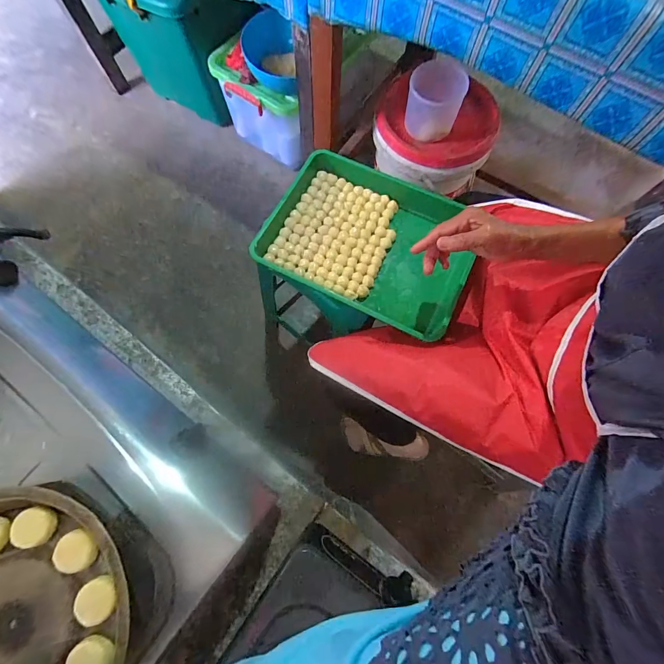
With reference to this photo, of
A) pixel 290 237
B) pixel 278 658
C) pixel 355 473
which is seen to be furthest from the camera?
pixel 355 473

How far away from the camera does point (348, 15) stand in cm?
60.6

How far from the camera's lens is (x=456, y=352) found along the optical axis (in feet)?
1.699

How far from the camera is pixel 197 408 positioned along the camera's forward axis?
0.556m

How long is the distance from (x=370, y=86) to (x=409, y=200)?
0.612 m

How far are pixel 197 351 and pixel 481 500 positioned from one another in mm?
907

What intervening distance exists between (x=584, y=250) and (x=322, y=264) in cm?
38.3

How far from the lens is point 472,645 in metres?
0.165

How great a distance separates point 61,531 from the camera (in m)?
0.373

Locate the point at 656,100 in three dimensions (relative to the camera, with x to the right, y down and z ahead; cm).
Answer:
(45.6, -32.5, 48.1)

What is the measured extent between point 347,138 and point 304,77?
10.72 inches

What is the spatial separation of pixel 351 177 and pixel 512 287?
0.358 m

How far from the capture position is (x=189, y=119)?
141.4cm

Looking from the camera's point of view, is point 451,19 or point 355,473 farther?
point 355,473

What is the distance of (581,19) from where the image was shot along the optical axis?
450mm

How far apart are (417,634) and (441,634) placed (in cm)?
1.7

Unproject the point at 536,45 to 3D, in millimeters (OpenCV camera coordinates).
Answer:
(297, -417, 498)

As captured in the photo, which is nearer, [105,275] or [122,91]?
[105,275]

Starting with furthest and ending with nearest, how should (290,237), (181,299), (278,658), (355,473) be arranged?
1. (181,299)
2. (355,473)
3. (290,237)
4. (278,658)

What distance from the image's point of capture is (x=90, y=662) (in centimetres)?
32.0

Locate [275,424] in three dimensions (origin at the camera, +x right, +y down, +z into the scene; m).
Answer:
(-0.166, 0.270, 1.003)

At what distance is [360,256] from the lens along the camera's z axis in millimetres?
620

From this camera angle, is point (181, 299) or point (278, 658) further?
point (181, 299)
